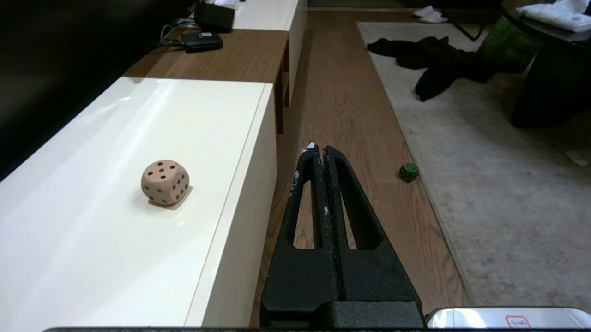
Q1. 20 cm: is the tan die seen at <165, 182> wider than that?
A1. No.

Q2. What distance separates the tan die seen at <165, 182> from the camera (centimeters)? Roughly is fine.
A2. 38 cm.

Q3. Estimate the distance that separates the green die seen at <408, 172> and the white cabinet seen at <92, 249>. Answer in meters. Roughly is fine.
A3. 0.91 m.

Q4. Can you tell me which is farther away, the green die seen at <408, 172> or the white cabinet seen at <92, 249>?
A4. The green die.

